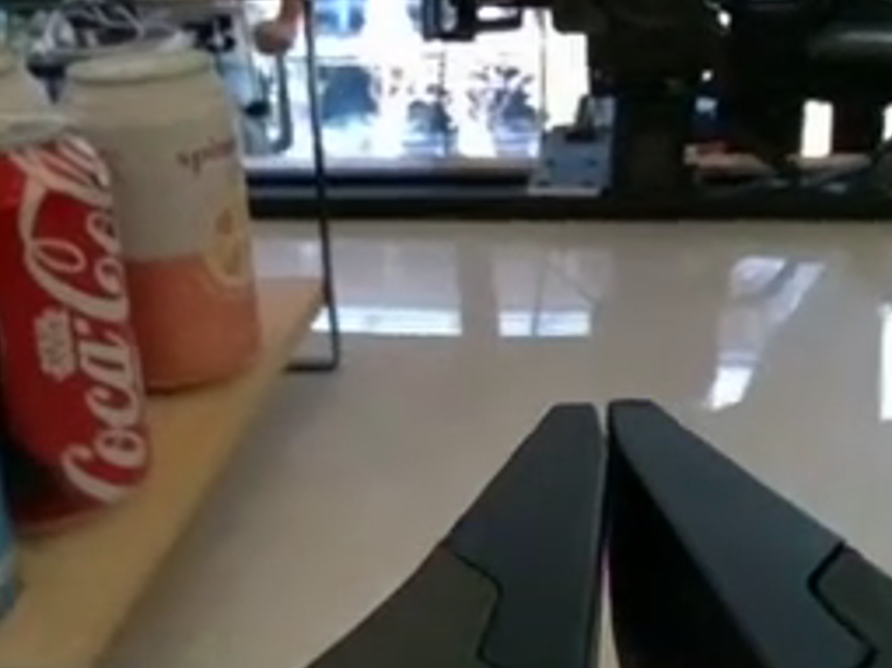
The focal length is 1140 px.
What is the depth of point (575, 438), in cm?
9.5
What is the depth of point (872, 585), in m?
0.07
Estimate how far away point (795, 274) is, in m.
0.65
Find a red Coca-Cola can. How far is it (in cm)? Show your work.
Location: (22, 173)
Edges: (14, 120), (80, 517)
Apparent size = sqrt((80 - 14)^2 + (517 - 120)^2) = 402 px
Physical size: about 11.9 cm
Depth = focal length * physical size / apparent size = 1140 * 11.9 / 402 = 33.7 cm
